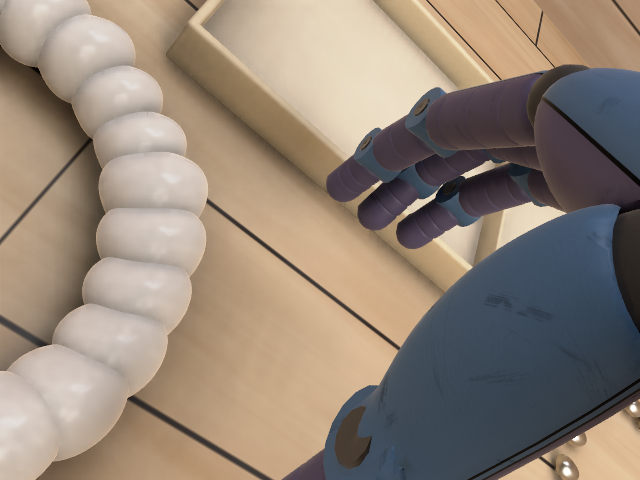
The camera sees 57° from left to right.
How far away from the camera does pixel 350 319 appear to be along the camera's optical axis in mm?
289

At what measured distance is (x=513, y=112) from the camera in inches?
5.36

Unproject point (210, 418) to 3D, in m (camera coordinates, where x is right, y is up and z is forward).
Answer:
(-0.043, -0.070, 0.229)

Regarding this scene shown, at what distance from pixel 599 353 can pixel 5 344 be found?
0.184 m

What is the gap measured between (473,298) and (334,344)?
193mm

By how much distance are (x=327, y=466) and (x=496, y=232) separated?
27.4 cm

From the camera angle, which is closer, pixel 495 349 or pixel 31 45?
pixel 495 349

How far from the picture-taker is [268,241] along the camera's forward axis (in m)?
0.275

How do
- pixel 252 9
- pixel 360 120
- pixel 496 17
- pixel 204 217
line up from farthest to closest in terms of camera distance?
pixel 496 17
pixel 360 120
pixel 252 9
pixel 204 217

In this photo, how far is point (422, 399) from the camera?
9.4 cm

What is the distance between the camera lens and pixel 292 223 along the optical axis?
0.288 meters

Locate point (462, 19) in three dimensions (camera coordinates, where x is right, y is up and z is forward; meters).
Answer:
(0.113, 0.175, 0.466)

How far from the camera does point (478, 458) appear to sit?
0.091 m

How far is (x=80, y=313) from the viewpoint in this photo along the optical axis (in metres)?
0.190

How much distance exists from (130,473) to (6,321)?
67 millimetres

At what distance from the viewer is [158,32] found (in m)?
0.277

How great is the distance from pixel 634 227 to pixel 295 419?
7.68 inches

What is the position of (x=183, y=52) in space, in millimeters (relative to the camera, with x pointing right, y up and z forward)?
(-62, 86, 268)

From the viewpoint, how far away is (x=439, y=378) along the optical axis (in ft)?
0.300

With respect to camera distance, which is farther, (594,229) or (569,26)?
(569,26)

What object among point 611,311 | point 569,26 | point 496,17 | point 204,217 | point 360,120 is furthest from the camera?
point 569,26

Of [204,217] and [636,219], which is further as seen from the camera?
[204,217]

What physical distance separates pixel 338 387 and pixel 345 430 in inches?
6.52
